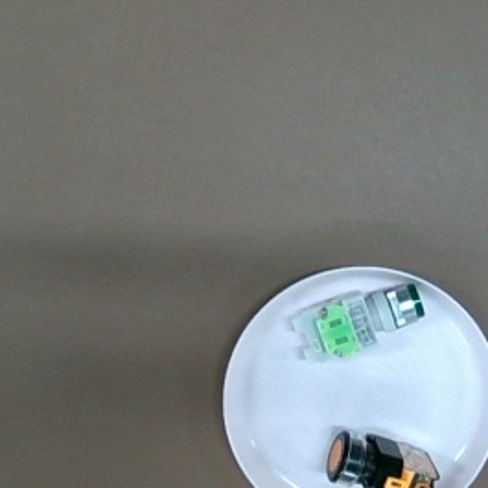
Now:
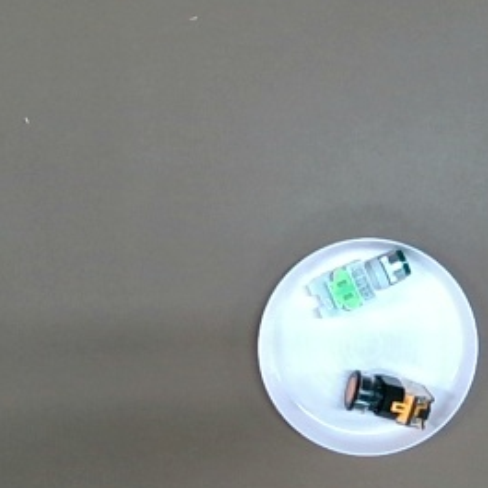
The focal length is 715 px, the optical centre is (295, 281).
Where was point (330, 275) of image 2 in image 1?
[321, 309]
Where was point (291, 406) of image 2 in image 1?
[261, 466]
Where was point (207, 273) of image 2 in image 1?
[166, 292]
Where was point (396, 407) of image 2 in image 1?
[391, 484]
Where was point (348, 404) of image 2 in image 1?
[332, 474]
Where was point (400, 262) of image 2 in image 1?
[412, 300]
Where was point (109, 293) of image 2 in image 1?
[41, 307]
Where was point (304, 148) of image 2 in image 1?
[302, 142]
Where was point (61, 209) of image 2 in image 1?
out of view
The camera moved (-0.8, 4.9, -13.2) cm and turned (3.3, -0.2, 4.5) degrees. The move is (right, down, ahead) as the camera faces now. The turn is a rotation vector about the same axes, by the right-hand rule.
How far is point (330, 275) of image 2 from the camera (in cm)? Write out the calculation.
Match in image 1: (321, 309)
Lens distortion: small
Without the rotation = (321, 309) rotated by (-3.3, 0.2, -4.5) degrees = (327, 348)
Disparity in y = 348 - 275 = 73 px
Pixels from centre = 348 - 281 = 67 px
Depth = (focal length * move down - pixels from centre * move ahead) / disparity = (715 * 4.9 - 67 * (-13.2)) / 73 = (3503.5 - (-884.4)) / 73 = 4387.9 / 73 = 60.1 cm
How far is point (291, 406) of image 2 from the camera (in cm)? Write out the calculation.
Match in image 1: (261, 466)
Lens distortion: small
Without the rotation = (261, 466) rotated by (-3.3, 0.2, -4.5) degrees = (279, 513)
Disparity in y = 513 - 406 = 107 px
Pixels from centre = 513 - 281 = 232 px
Depth = (focal length * move down - pixels from centre * move ahead) / disparity = (715 * 4.9 - 232 * (-13.2)) / 107 = (3503.5 - (-3062.4)) / 107 = 6565.9 / 107 = 61.4 cm
